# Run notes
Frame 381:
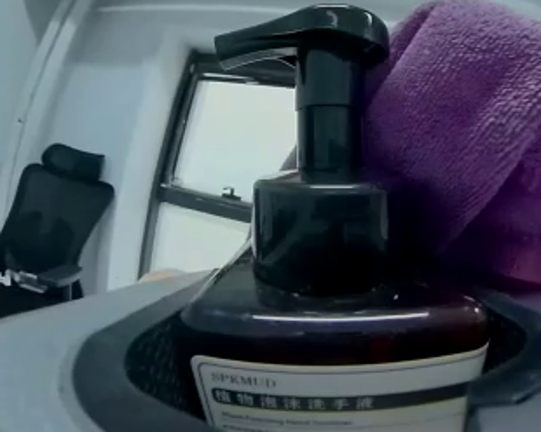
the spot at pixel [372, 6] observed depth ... 0.93 m.
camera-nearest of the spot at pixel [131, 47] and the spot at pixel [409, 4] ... The spot at pixel [409, 4].
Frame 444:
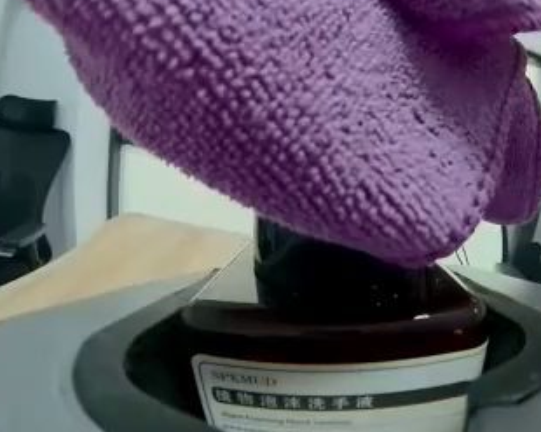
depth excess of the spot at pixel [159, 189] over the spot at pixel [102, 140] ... 0.20 m.
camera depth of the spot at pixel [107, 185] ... 1.39 m.
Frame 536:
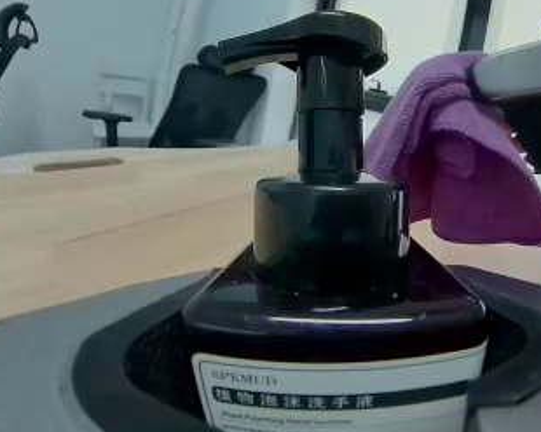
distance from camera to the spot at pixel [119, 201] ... 0.26 m.
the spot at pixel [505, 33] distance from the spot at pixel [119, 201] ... 1.49 m.
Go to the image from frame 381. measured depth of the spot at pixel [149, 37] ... 1.23 m.
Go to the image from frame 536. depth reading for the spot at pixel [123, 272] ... 0.18 m.
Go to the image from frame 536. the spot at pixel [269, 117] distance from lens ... 1.35 m.
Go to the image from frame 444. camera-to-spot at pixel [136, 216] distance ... 0.80 m.
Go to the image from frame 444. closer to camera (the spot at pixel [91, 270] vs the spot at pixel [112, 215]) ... The spot at pixel [91, 270].
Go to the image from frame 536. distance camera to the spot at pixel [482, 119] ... 0.10 m.
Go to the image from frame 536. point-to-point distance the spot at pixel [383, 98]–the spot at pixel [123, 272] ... 1.35 m.
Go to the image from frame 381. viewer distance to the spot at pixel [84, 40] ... 1.34 m.
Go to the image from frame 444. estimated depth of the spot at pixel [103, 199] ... 1.39 m.
